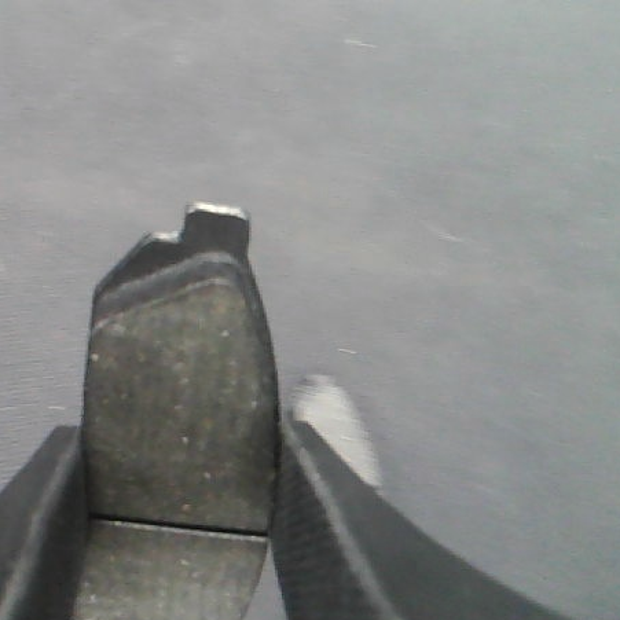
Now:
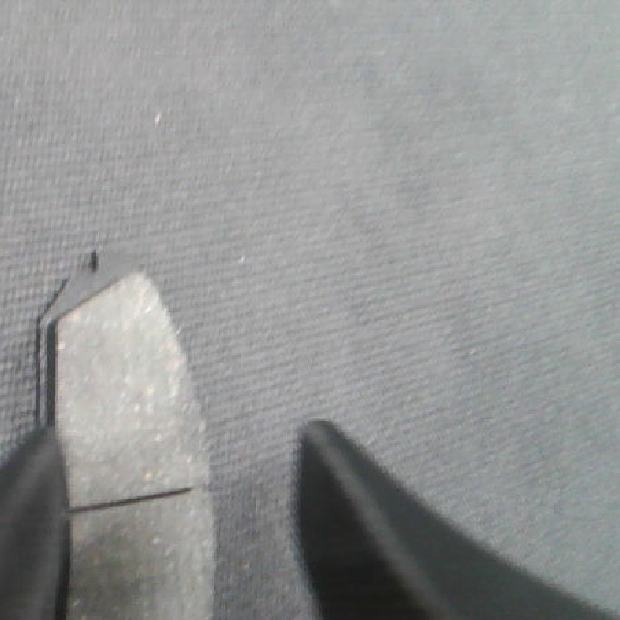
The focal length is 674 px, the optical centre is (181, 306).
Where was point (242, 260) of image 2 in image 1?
[568, 365]
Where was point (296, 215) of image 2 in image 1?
[591, 344]
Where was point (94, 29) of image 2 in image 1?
[481, 266]
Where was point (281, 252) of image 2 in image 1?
[587, 362]
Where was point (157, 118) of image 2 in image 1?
[515, 301]
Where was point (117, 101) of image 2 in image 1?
[496, 295]
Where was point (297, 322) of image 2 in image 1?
[602, 396]
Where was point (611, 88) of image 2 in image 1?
out of view
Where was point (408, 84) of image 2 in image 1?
out of view
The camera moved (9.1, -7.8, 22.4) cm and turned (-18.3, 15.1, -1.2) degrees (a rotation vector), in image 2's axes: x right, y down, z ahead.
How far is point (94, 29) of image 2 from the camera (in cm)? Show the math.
Match in image 1: (481, 266)
Lens distortion: small
Without the rotation = (481, 266) rotated by (18.3, -15.1, 1.2) degrees = (301, 54)
Disparity in x = 301 − 94 = 207 px
Pixels from centre = 301 − 181 = 120 px
Depth = (focal length × move right − pixels from centre × move ahead) ÷ disparity = (674 × 9.1 − 120 × 22.4) ÷ 207 = (6133.4 − 2688) ÷ 207 = 3445.4 ÷ 207 = 16.6 cm
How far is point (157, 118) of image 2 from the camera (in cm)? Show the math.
Match in image 1: (515, 301)
Lens distortion: small
Without the rotation = (515, 301) rotated by (18.3, -15.1, 1.2) degrees = (327, 92)
Disparity in x = 327 − 157 = 170 px
Pixels from centre = 327 − 181 = 146 px
Depth = (focal length × move right − pixels from centre × move ahead) ÷ disparity = (674 × 9.1 − 146 × 22.4) ÷ 170 = (6133.4 − 3270.4) ÷ 170 = 2863 ÷ 170 = 16.8 cm
